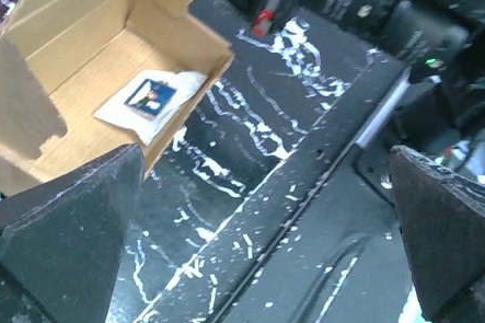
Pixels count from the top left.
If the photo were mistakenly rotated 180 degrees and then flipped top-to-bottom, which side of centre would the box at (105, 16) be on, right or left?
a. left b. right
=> b
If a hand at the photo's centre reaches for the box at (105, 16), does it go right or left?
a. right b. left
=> b
